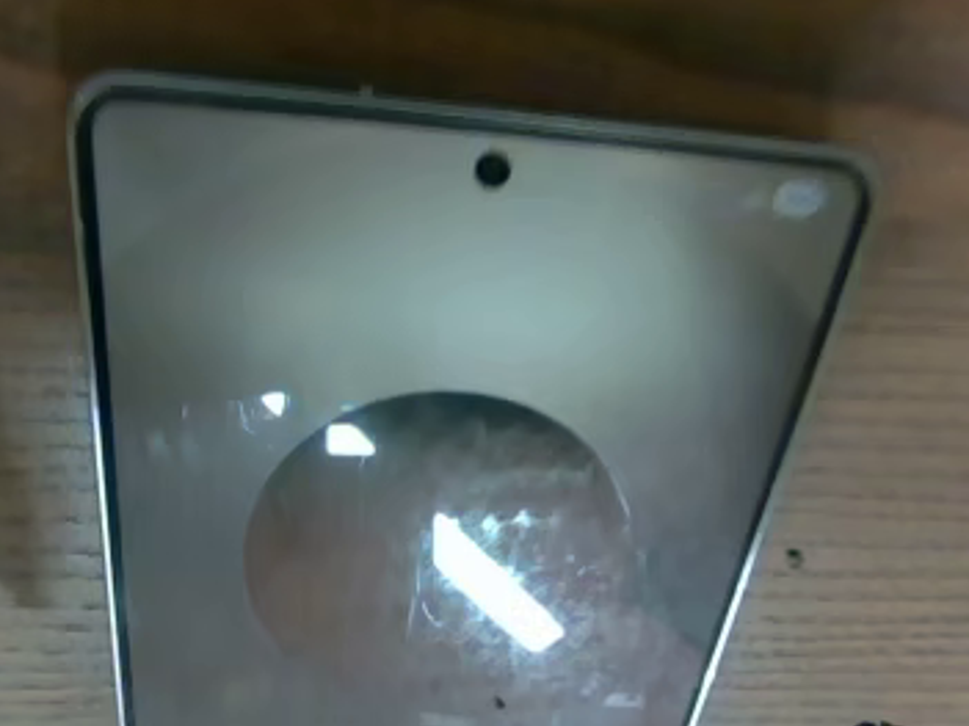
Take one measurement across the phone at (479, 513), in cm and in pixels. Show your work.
Actual span ≈ 8.2 cm
Edge pixels: (106, 513), (766, 513)
Span in pixels = 766 − 106 = 660 px
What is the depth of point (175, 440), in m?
0.101
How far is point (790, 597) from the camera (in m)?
0.129
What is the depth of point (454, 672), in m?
0.123
